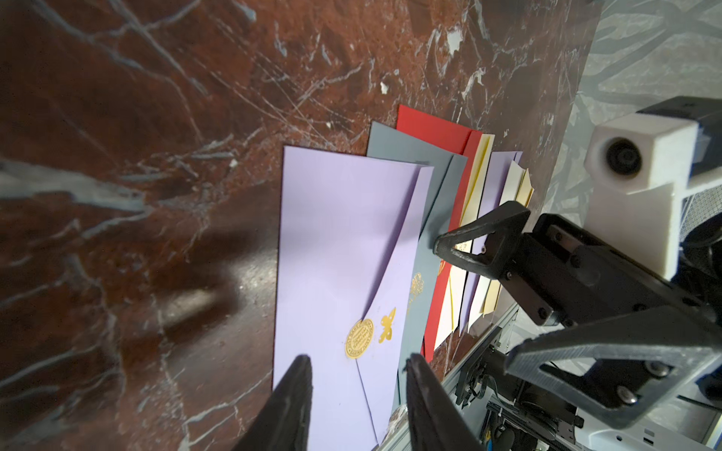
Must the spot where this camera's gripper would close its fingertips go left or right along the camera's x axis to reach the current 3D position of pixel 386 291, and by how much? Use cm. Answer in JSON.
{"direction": "right", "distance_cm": 2.0}

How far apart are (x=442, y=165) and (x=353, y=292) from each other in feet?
0.37

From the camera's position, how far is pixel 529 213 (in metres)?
0.20

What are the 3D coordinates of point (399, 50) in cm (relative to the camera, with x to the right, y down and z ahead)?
(2.2, -8.7, 13.5)

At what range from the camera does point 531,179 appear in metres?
0.44

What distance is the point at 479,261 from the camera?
0.22 m

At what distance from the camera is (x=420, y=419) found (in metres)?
0.07

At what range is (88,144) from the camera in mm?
65

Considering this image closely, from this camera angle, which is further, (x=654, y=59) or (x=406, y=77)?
(x=654, y=59)

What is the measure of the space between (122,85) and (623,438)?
55.8 centimetres

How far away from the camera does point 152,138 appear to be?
0.240 feet

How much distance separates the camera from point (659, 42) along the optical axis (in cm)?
52.6

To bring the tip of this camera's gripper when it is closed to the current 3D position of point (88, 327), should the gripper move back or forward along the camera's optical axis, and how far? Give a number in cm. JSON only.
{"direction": "back", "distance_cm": 2.2}

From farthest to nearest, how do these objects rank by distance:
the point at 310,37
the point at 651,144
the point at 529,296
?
the point at 529,296 > the point at 651,144 > the point at 310,37

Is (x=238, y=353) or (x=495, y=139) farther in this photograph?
(x=495, y=139)

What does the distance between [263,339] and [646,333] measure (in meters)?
0.17

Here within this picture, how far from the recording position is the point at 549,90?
0.38 meters

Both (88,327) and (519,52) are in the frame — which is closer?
(88,327)

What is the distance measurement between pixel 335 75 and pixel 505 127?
24.6 cm

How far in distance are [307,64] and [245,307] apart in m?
0.10

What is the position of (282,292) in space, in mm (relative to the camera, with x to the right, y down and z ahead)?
(-36, 30, 120)

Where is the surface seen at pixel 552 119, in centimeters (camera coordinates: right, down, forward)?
(34.4, -17.5, 44.8)

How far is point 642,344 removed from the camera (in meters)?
0.11

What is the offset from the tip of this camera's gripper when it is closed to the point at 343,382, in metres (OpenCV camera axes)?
(-0.011, 0.051, 0.078)

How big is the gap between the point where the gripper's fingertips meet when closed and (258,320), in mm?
51

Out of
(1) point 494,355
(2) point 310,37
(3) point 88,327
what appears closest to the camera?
(3) point 88,327

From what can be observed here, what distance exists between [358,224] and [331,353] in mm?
78
